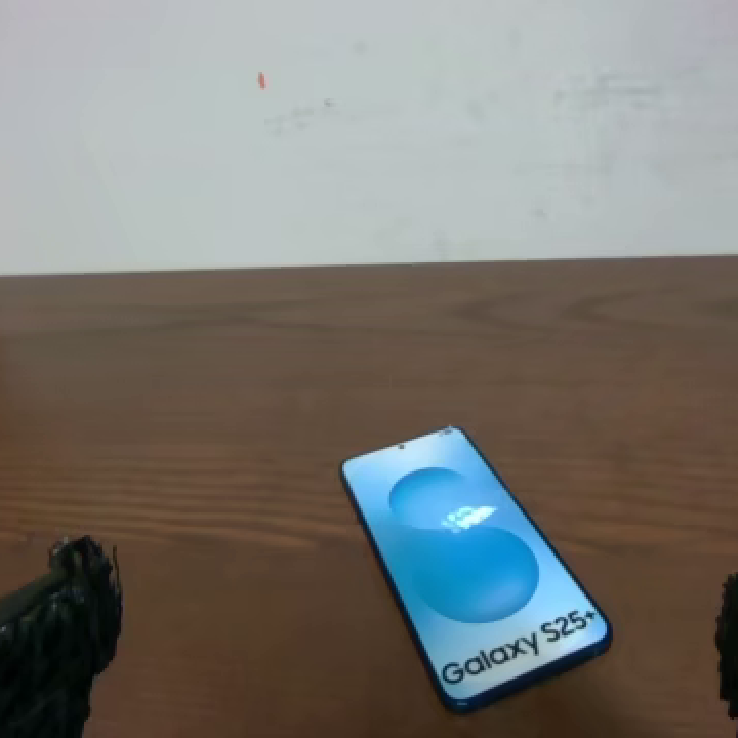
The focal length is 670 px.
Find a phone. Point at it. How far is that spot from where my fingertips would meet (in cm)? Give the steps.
Where the fingertips would meet: pixel (410, 605), depth ≈ 9.5 cm
Phone: pixel (505, 622), depth ≈ 27.7 cm
Forward = object depth - fingertip depth = 27.7 - 9.5 = 18.2 cm
Right of the fingertips ≈ 3.8 cm
Down from the fingertips ≈ 7.1 cm
Distance = √(forward² + right² + down²) = √(18.2² + 3.8² + 7.1²) = 19.9 cm
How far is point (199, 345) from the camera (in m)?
0.52
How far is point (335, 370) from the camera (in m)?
0.47
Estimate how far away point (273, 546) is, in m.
0.33
